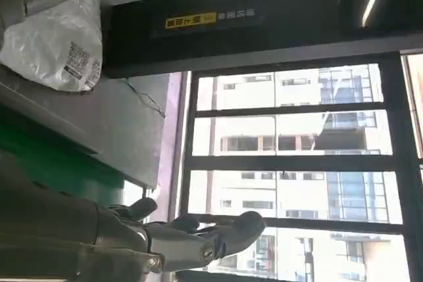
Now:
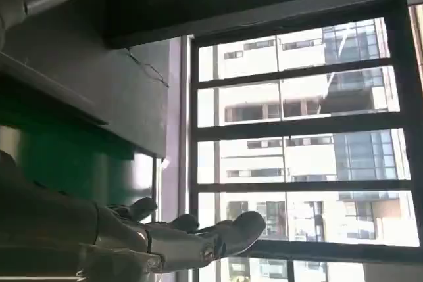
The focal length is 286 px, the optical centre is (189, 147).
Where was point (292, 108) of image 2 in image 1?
[287, 142]
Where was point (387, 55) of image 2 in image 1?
[380, 99]
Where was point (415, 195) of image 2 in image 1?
[406, 239]
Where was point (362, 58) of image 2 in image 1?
[356, 99]
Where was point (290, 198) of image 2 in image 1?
[281, 232]
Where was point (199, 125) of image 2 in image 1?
[194, 153]
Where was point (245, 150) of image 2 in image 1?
[238, 181]
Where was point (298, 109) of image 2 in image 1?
[293, 143]
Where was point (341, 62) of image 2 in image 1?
[335, 103]
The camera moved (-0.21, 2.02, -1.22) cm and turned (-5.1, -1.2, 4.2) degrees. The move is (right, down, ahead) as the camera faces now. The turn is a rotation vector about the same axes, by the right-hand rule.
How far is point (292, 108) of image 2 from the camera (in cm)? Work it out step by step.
Match in image 1: (287, 142)
Lens distortion: small
Corrected for the turn = (287, 142) rotated by (5.1, 1.2, -4.2) degrees = (293, 109)
Parallax in x = 293 - 292 = 1 px, too small to triangulate
Depth ≈ 240.9 cm
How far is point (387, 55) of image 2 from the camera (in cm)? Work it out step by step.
Match in image 1: (380, 99)
Lens distortion: small
Corrected for the turn = (380, 99) rotated by (5.1, 1.2, -4.2) degrees = (388, 57)
Parallax in y = 57 - 55 = 2 px, too small to triangulate
Depth ≈ 222.6 cm
